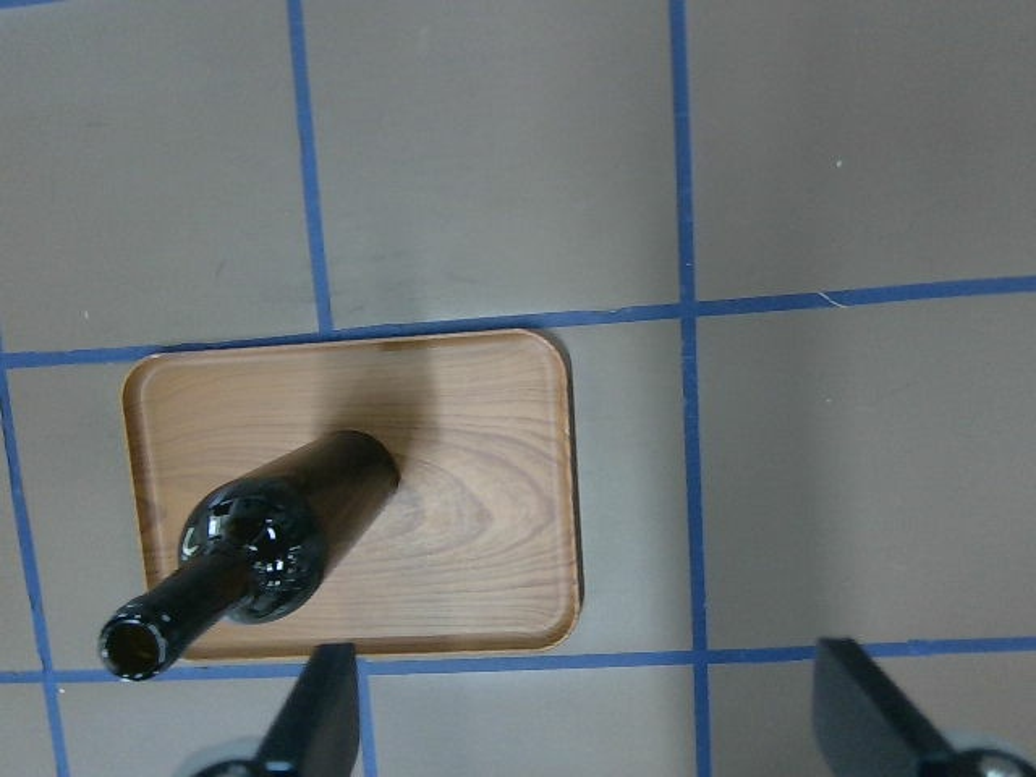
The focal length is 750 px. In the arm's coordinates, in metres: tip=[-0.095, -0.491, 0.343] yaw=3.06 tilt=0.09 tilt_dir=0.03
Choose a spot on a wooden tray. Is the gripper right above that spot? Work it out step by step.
Wooden tray: at (465, 565)
Spot straight below the gripper: (586, 417)
Gap right in the picture ≈ -0.084 m
Gap up in the picture ≈ -0.106 m
Picture right, in the arm's axes = (cos(yaw), sin(yaw)) = (cos(3.06), sin(3.06)) = (-0.997, 0.082)
Picture up, in the arm's axes = (-sin(yaw), cos(yaw)) = (-0.082, -0.997)
Move = gap right · picture right + gap up · picture up = -0.084 · (-0.997, 0.082) + (-0.106) · (-0.082, -0.997) = (0.092, 0.099) m
Goal = tip + move = (-0.095, -0.491) + (0.092, 0.099) = (-0.003, -0.392) m
Length of the move = √(0.092² + 0.099²) = 0.135 m
Lined up (within 0.02 m)? 0.135 ≥ 0.02, so no
